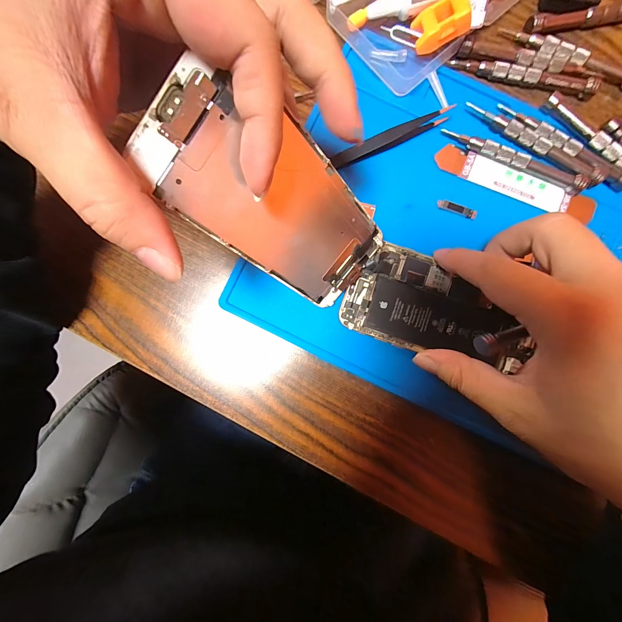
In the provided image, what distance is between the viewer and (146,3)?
0.076 m

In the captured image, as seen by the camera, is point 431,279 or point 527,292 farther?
point 431,279

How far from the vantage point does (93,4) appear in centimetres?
7.3

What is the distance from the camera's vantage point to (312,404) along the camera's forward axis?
0.647ft

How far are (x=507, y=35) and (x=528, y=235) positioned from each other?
0.172 metres

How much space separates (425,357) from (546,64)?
0.743 feet

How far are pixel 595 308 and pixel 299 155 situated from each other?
14.2 centimetres

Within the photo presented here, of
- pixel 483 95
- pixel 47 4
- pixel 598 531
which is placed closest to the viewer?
pixel 47 4

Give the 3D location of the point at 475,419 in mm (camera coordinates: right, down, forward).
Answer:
(111, 73, 186)

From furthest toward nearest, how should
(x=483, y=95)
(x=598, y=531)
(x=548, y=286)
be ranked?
(x=483, y=95) → (x=598, y=531) → (x=548, y=286)

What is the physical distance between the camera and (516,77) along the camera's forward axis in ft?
0.648

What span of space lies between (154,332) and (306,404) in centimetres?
12.2

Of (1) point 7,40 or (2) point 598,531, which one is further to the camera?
(2) point 598,531

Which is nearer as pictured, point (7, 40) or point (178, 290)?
point (7, 40)

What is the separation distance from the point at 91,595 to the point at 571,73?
17.77 inches

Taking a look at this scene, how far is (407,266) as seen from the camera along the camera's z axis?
0.194 m

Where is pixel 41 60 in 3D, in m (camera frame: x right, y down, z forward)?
(-0.073, -0.068, 0.075)

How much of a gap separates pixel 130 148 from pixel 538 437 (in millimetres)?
213

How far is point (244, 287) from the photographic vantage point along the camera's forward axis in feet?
0.646

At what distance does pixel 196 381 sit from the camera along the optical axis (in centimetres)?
19.8

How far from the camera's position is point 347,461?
196mm

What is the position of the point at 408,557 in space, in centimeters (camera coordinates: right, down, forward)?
(13.9, 35.0, 39.2)

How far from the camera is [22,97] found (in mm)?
77
